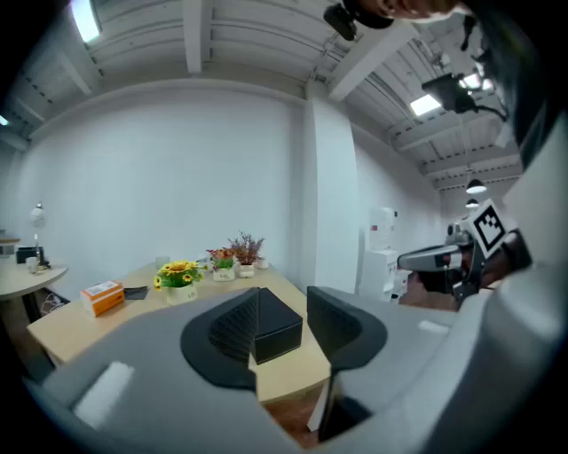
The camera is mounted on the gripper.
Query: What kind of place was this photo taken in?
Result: It is a white-walled indoor room with a light wooden table and exposed ceiling beams.
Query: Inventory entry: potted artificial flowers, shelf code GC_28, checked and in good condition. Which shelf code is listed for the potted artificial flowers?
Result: GC_28
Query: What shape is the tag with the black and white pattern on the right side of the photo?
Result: Square
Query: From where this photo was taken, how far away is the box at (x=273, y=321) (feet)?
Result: 0.9
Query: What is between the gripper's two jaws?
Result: A black box
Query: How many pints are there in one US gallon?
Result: There are eight pints in one US gallon.
